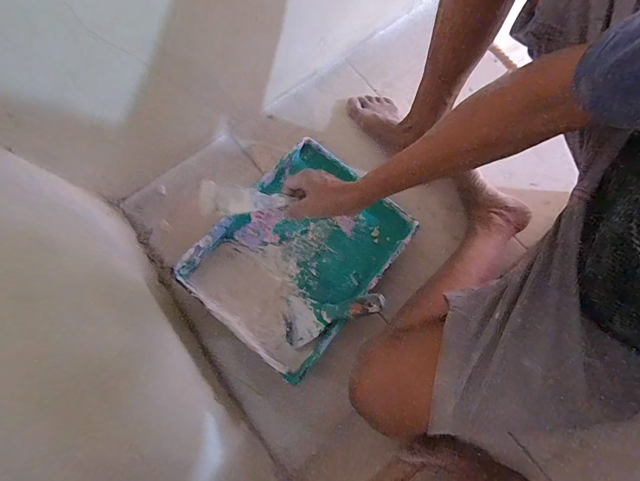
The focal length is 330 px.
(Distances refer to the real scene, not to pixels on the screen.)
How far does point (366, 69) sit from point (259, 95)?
0.241 m

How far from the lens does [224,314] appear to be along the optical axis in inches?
21.08

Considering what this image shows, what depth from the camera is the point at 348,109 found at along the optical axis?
27.19 inches

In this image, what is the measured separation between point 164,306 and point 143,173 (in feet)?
0.824

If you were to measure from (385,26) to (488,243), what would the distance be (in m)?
0.510

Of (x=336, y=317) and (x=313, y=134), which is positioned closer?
(x=336, y=317)

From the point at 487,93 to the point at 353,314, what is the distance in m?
0.341

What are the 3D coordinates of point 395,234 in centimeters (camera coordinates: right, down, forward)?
(14.1, -1.2, 61.8)

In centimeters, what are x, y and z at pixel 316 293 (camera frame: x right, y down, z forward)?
(-0.7, 9.4, 59.2)

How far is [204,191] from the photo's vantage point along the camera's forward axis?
1.600 feet

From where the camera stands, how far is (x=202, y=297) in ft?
1.752

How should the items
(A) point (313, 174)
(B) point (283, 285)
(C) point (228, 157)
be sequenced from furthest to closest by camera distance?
(C) point (228, 157)
(B) point (283, 285)
(A) point (313, 174)

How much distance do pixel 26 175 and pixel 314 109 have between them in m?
0.486

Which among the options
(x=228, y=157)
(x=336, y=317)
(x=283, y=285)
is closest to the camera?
(x=336, y=317)

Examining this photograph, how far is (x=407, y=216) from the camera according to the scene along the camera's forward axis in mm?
608

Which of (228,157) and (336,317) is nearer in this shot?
(336,317)

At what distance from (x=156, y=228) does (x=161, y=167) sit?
117mm

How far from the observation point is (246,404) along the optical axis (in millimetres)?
554

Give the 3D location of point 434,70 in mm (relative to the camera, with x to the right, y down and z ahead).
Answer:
(168, -249, 488)

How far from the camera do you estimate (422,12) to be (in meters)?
0.721

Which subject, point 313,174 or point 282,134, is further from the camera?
point 282,134

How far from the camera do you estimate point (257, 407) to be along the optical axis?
55.6 centimetres

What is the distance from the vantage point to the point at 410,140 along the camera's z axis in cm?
57.3
